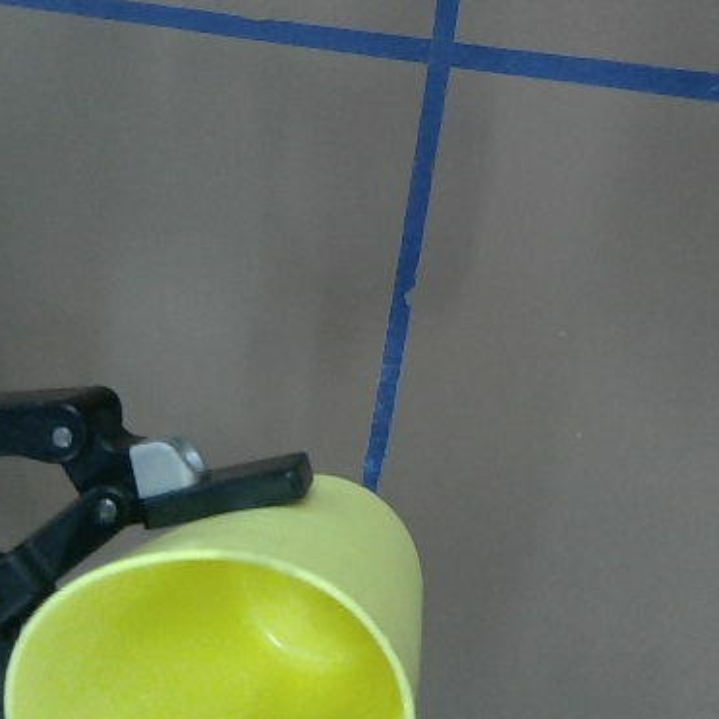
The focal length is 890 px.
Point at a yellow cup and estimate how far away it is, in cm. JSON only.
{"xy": [263, 625], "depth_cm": 22.3}
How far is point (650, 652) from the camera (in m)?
0.357
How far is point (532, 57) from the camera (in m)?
0.349
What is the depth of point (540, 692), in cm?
38.2
